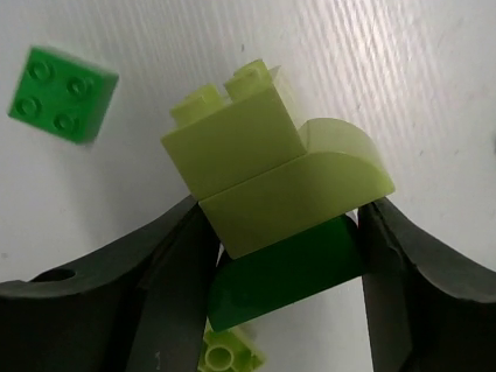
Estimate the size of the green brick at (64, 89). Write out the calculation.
True size ~ 3.3 cm
Endpoints: (48, 132), (76, 58)
Size in pixels = sqrt((76 - 48)**2 + (132 - 58)**2) = 79 px
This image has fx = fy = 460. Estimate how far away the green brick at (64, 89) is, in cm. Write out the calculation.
Depth = focal length * true size / size in pixels = 460 * 3.3 / 79 = 19.2 cm
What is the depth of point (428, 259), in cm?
8.6
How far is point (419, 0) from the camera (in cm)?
21.0
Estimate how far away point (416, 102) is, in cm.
21.8
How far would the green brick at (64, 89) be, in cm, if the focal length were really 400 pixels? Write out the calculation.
Depth = focal length * true size / size in pixels = 400 * 3.3 / 79 = 16.7 cm
